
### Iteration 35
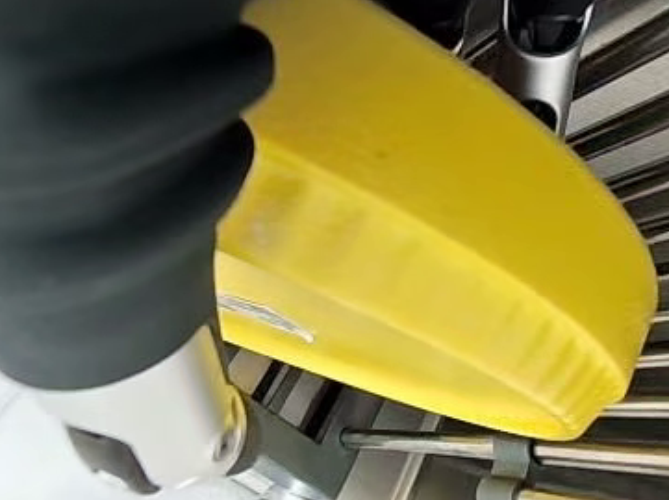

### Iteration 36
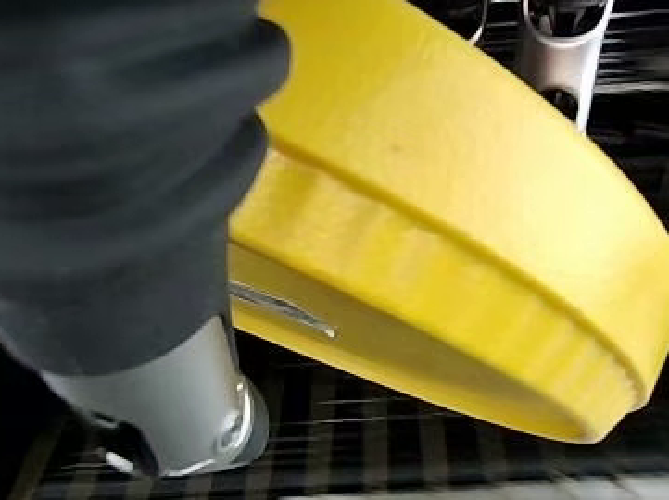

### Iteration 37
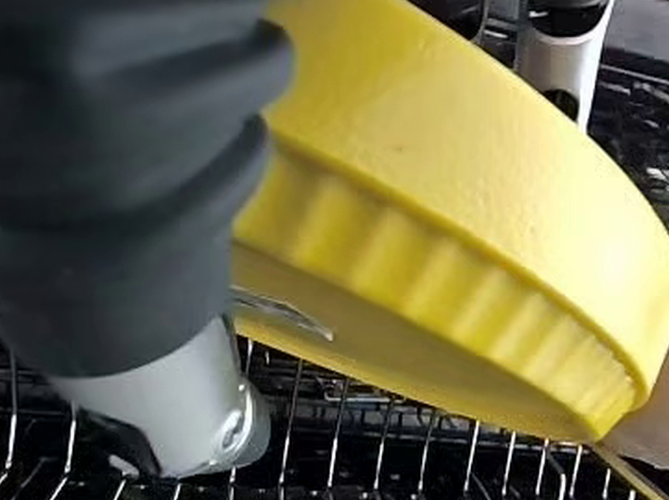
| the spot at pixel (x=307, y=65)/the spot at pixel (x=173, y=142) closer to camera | The spot at pixel (x=173, y=142). |
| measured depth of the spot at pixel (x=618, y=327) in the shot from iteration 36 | 0.104 m. |
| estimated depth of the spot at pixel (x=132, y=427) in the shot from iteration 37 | 0.089 m. |
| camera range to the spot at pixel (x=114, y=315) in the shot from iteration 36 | 0.066 m. |
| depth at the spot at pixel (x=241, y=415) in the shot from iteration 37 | 0.108 m. |
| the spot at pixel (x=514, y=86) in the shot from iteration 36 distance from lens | 0.086 m. |
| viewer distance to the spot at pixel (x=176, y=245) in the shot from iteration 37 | 0.063 m. |
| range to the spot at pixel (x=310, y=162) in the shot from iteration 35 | 0.084 m. |
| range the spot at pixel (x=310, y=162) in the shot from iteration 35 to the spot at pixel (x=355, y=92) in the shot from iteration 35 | 0.013 m. |
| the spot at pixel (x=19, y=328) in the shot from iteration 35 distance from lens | 0.069 m. |
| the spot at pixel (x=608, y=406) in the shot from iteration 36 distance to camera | 0.118 m. |
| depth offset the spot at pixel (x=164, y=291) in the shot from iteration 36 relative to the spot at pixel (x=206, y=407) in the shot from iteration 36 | -0.024 m. |
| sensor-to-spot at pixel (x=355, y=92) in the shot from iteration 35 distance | 0.086 m. |
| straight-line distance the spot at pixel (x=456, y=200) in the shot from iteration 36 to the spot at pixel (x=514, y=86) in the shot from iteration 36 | 0.020 m. |
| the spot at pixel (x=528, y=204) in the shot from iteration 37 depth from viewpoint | 0.094 m. |
